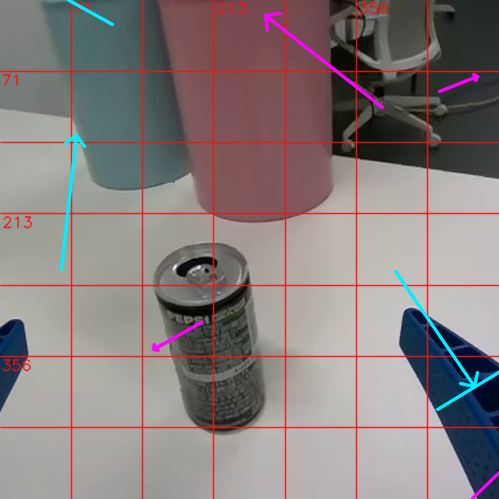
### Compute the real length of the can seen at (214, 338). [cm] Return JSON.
{"result_cm": 11.2}

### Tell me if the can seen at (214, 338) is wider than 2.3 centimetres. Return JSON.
{"result": true}

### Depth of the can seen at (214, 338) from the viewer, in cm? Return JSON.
{"result_cm": 26.3}

